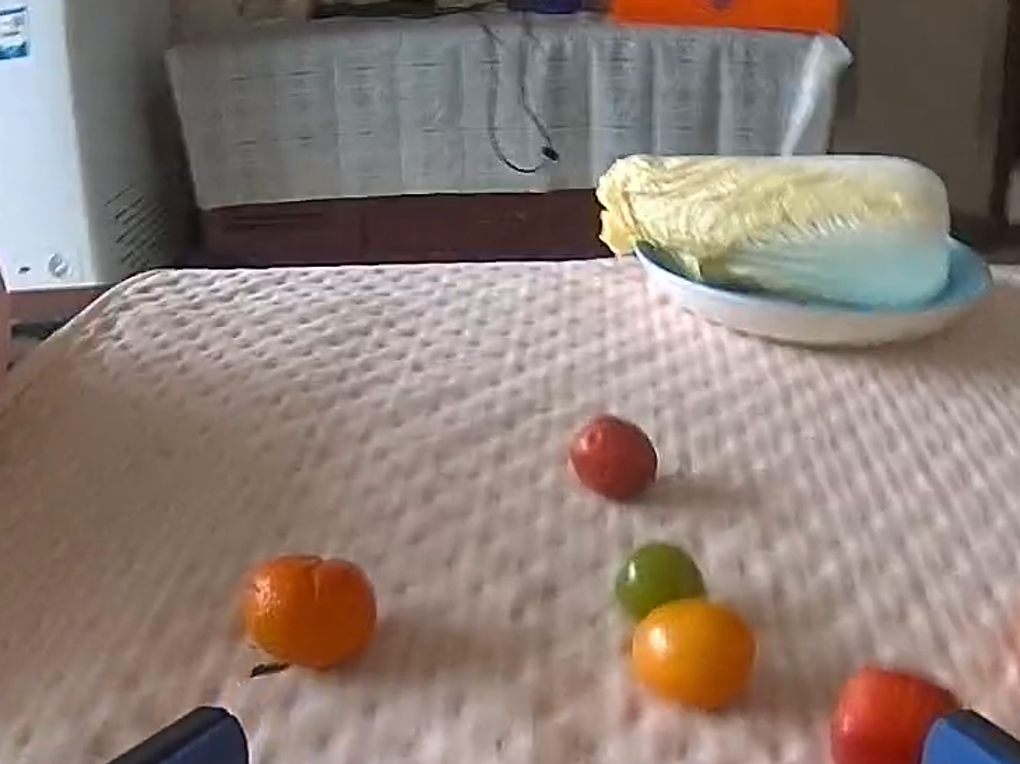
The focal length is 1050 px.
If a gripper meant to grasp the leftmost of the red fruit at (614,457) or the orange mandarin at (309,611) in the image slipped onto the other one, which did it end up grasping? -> The red fruit
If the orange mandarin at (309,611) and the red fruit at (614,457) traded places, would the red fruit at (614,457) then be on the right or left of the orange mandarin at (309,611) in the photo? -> Left
